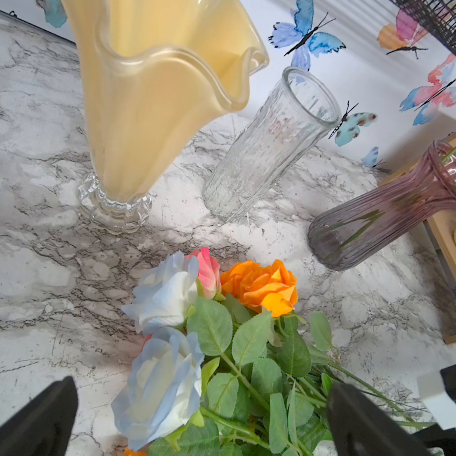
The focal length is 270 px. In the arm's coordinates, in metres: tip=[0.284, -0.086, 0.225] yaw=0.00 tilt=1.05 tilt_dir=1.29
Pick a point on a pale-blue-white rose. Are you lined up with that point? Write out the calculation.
Pale-blue-white rose: at (158, 402)
Going straight down, the gripper lands at: (129, 401)
Gap right in the image ≈ 0.015 m
Gap up in the image ≈ 0.000 m
Image right, in the arm's axes = (cos(yaw), sin(yaw)) = (cos(0.00), sin(0.00)) = (1.000, 0.000)
Image up, in the arm's axes = (-sin(yaw), cos(yaw)) = (0.000, 1.000)
Move = gap right × image right + gap up × image up = 0.015 × (1.000, 0.000) + 0.000 × (0.000, 1.000) = (0.015, 0.000) m
Goal = tip + move = (0.284, -0.086) + (0.015, 0.000) = (0.299, -0.086) m
Length of the move = √(0.015² + 0.000²) = 0.015 m
Lined up (within 0.02 m)? 0.015 < 0.02, so yes
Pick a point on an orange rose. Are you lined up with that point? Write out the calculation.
Orange rose: at (260, 286)
Going straight down, the gripper lands at: (129, 401)
Gap right in the image ≈ 0.128 m
Gap up in the image ≈ 0.101 m
Image right, in the arm's axes = (cos(yaw), sin(yaw)) = (cos(0.00), sin(0.00)) = (1.000, 0.000)
Image up, in the arm's axes = (-sin(yaw), cos(yaw)) = (0.000, 1.000)
Move = gap right × image right + gap up × image up = 0.128 × (1.000, 0.000) + 0.101 × (0.000, 1.000) = (0.128, 0.101) m
Goal = tip + move = (0.284, -0.086) + (0.128, 0.101) = (0.412, 0.015) m
Length of the move = √(0.128² + 0.101²) = 0.163 m
Lined up (within 0.02 m)? 0.163 ≥ 0.02, so no
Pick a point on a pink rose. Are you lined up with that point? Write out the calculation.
Pink rose: at (209, 272)
Going straight down, the gripper lands at: (129, 401)
Gap right in the image ≈ 0.060 m
Gap up in the image ≈ 0.097 m
Image right, in the arm's axes = (cos(yaw), sin(yaw)) = (cos(0.00), sin(0.00)) = (1.000, 0.000)
Image up, in the arm's axes = (-sin(yaw), cos(yaw)) = (0.000, 1.000)
Move = gap right × image right + gap up × image up = 0.060 × (1.000, 0.000) + 0.097 × (0.000, 1.000) = (0.060, 0.097) m
Goal = tip + move = (0.284, -0.086) + (0.060, 0.097) = (0.344, 0.011) m
Length of the move = √(0.060² + 0.097²) = 0.114 m
Lined up (within 0.02 m)? 0.114 ≥ 0.02, so no
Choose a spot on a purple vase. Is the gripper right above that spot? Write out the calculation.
Purple vase: at (354, 229)
Going straight down, the gripper lands at: (129, 401)
Gap right in the image ≈ 0.313 m
Gap up in the image ≈ 0.215 m
Image right, in the arm's axes = (cos(yaw), sin(yaw)) = (cos(0.00), sin(0.00)) = (1.000, 0.000)
Image up, in the arm's axes = (-sin(yaw), cos(yaw)) = (0.000, 1.000)
Move = gap right × image right + gap up × image up = 0.313 × (1.000, 0.000) + 0.215 × (0.000, 1.000) = (0.313, 0.215) m
Goal = tip + move = (0.284, -0.086) + (0.313, 0.215) = (0.597, 0.129) m
Length of the move = √(0.313² + 0.215²) = 0.380 m
Lined up (within 0.02 m)? 0.380 ≥ 0.02, so no
